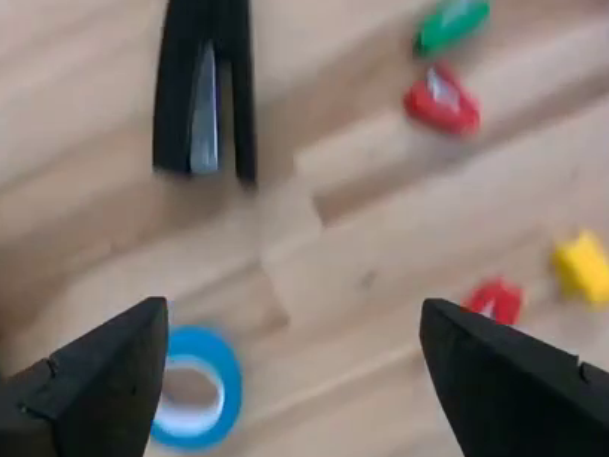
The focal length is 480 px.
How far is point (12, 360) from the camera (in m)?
0.285
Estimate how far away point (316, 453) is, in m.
0.293
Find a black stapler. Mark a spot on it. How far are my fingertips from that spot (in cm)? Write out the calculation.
Where the fingertips would meet: pixel (293, 324), depth ≈ 11.0 cm
Black stapler: pixel (207, 26), depth ≈ 23.3 cm
Ahead = object depth − fingertip depth = 23.3 − 11.0 = 12.3 cm
Right of the fingertips ≈ -3.0 cm
Down from the fingertips ≈ -12.3 cm
Total distance = √(ahead² + right² + down²) = √(12.3² + (-3.0)² + (-12.3)²) = 17.7 cm
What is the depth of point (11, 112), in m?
0.266
